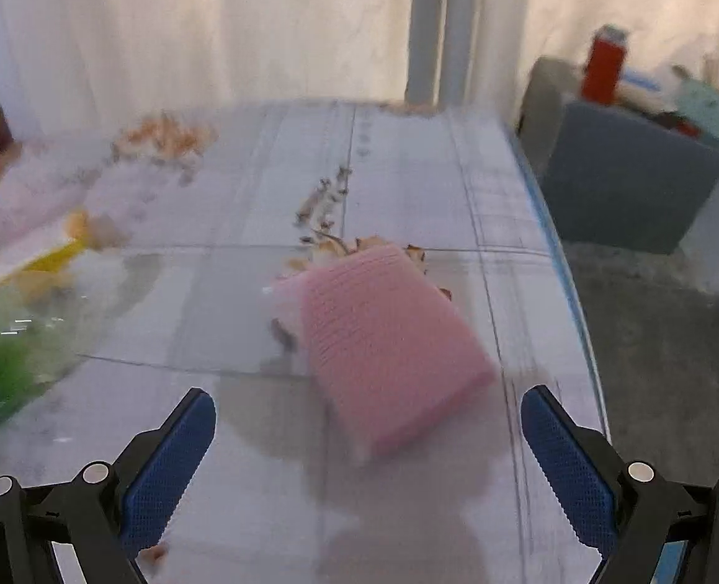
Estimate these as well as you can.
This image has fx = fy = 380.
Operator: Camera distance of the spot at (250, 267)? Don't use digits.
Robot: Twenty-two centimetres
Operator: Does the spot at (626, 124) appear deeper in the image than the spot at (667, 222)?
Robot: No
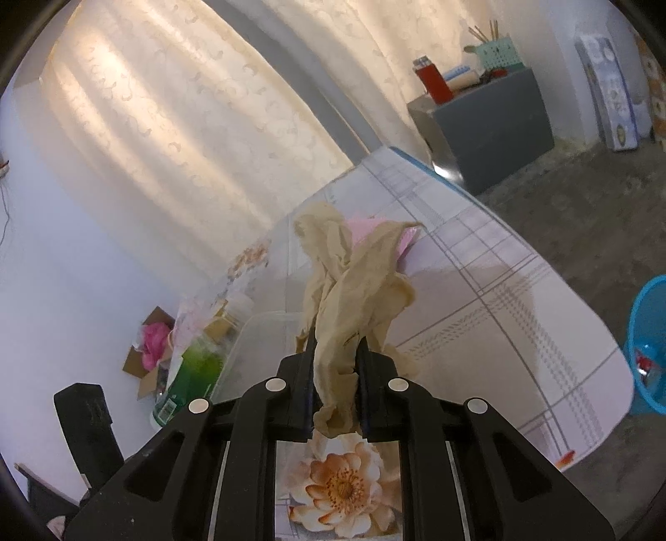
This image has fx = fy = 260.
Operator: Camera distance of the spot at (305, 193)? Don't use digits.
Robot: One hundred five centimetres
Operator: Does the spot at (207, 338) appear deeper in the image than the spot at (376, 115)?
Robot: No
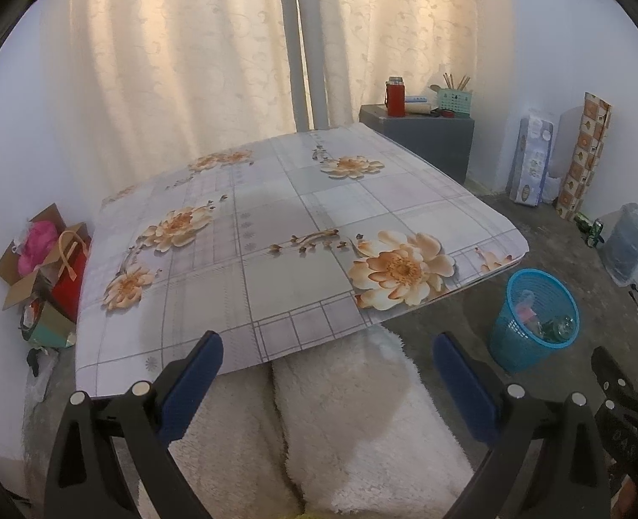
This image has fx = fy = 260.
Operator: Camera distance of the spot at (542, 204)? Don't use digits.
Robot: One hundred ten centimetres
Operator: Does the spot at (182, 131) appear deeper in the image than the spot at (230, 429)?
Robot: Yes
